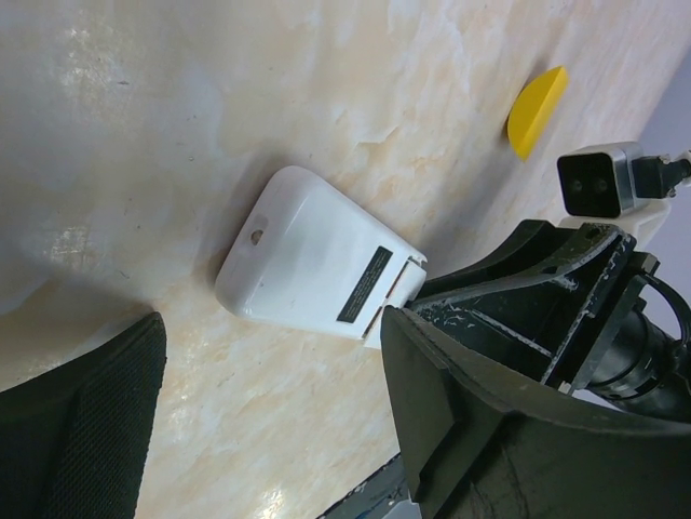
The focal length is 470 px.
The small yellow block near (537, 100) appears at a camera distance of 0.268 meters.
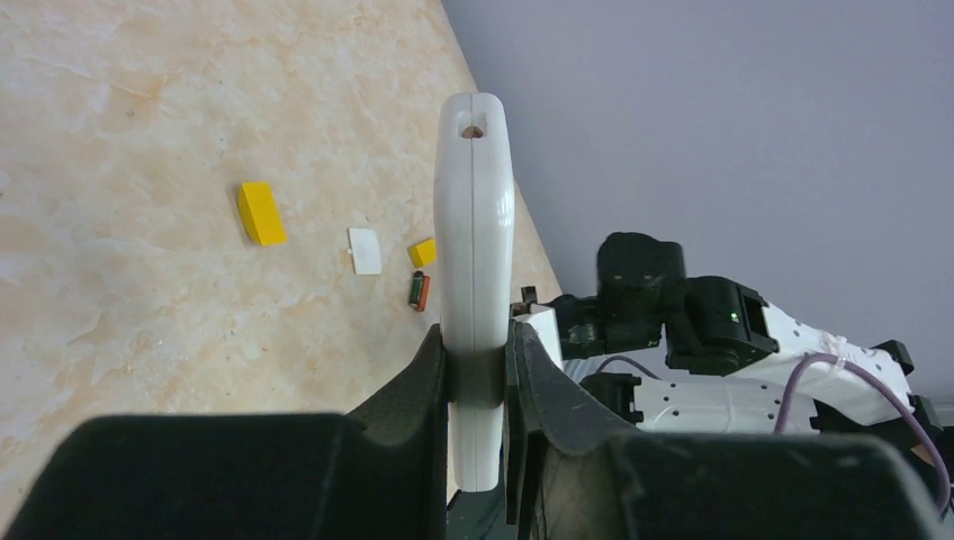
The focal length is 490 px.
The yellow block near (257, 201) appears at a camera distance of 0.397 meters.
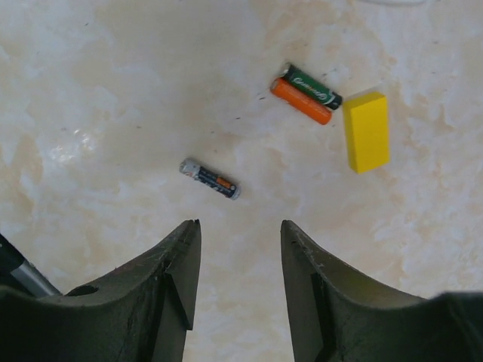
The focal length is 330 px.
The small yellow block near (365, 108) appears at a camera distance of 0.204 meters.
